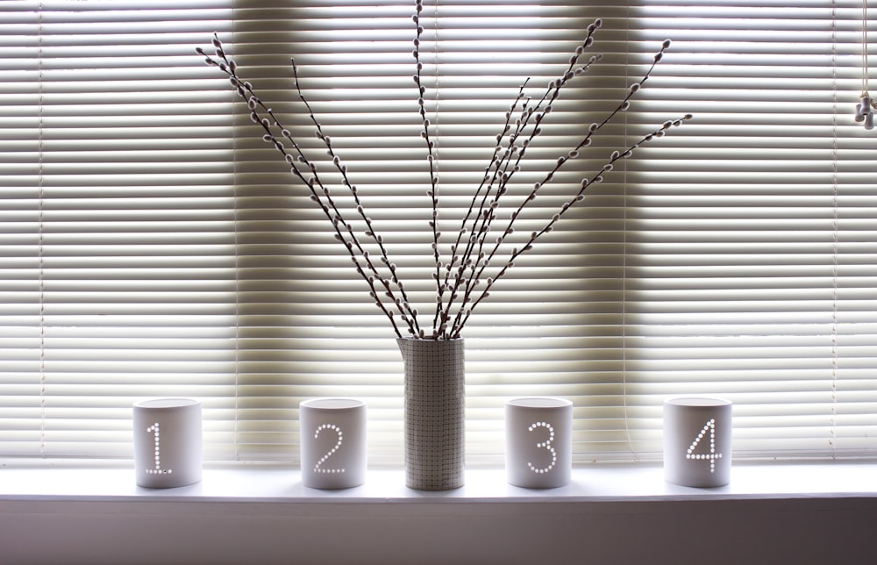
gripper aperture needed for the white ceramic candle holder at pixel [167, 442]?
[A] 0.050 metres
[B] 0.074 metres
[B]
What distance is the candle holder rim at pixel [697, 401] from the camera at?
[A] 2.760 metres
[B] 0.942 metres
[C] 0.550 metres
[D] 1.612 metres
[B]
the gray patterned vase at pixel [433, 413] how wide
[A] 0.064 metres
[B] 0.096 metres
[A]
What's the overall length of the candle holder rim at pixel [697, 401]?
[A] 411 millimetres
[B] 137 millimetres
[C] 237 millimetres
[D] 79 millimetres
[D]
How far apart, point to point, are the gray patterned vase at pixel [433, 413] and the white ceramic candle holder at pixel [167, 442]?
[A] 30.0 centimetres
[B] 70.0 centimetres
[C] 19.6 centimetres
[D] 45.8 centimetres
[A]
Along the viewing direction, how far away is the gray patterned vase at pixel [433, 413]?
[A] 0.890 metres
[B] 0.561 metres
[A]
